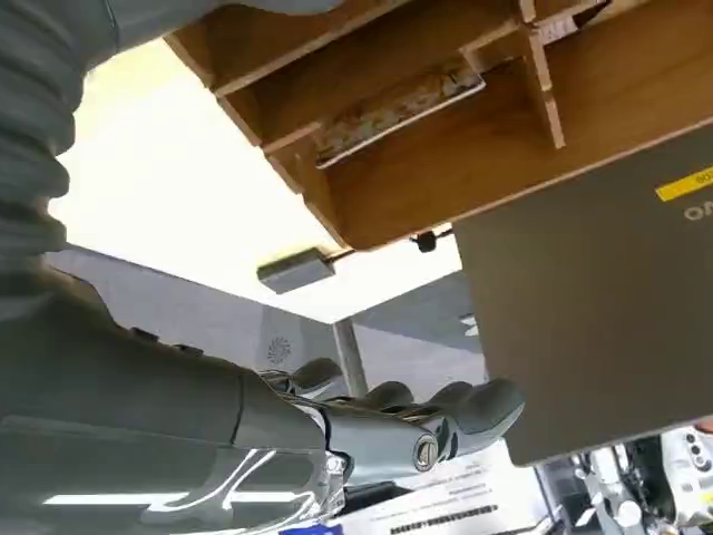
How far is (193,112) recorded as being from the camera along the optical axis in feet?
0.963

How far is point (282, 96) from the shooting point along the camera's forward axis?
7.24 inches

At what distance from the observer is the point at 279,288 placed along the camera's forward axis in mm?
522

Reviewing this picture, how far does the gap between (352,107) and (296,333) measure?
1422mm

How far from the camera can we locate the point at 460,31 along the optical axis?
15.8cm

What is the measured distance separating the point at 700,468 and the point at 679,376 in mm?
1767

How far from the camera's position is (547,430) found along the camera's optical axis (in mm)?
264

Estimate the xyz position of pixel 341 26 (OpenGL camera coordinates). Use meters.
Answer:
(-0.004, 0.075, -0.151)

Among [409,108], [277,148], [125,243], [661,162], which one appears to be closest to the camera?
[409,108]

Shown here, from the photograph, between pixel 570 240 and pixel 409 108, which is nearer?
pixel 409 108

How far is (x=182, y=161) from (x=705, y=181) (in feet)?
1.114

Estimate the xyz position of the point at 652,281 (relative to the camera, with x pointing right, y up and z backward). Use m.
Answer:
(0.176, -0.008, -0.273)

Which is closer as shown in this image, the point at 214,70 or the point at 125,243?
the point at 214,70

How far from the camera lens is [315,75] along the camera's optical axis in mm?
180

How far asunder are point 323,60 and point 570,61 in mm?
104

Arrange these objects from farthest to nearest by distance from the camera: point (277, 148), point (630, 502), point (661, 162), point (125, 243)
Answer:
point (630, 502) → point (125, 243) → point (661, 162) → point (277, 148)

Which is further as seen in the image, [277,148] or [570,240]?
[570,240]

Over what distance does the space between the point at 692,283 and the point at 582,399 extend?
92mm

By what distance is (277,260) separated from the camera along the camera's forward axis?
1.655ft

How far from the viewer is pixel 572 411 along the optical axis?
0.861 feet

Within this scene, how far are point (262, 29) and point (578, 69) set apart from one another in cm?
12.7

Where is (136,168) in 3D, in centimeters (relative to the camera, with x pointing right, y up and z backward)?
(-14.4, 6.5, -32.8)

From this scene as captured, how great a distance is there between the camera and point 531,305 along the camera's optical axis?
310 millimetres
